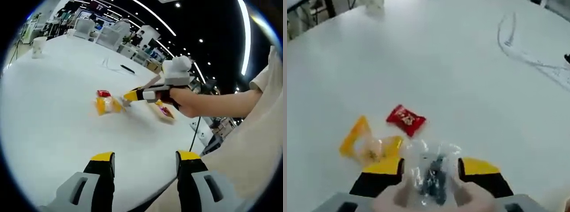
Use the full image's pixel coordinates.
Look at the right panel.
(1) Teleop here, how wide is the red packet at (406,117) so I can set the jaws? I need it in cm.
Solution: about 2.4 cm
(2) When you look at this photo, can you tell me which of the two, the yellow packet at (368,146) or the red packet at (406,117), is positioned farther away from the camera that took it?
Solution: the red packet
